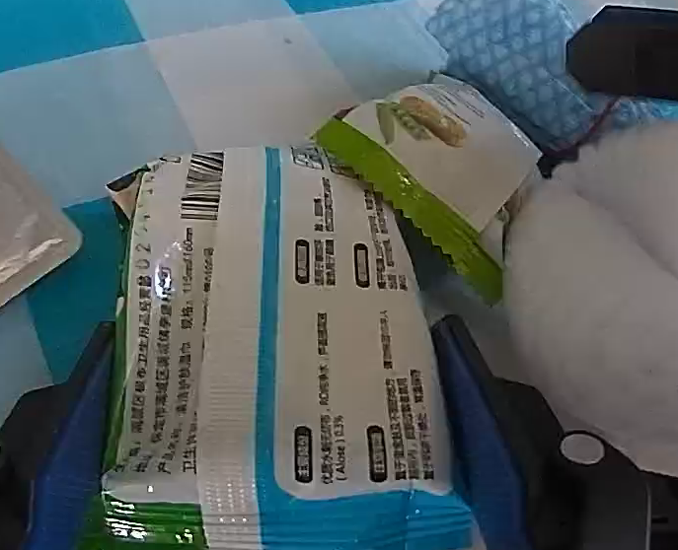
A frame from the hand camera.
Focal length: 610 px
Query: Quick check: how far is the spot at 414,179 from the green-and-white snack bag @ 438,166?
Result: 1.2cm
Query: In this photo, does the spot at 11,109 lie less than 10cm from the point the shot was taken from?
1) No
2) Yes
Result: 1
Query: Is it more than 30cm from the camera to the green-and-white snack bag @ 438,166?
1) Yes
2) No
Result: 2
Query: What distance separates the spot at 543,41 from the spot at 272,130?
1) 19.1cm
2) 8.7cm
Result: 2
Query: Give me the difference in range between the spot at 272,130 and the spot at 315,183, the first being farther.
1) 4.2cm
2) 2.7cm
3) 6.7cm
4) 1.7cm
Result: 1
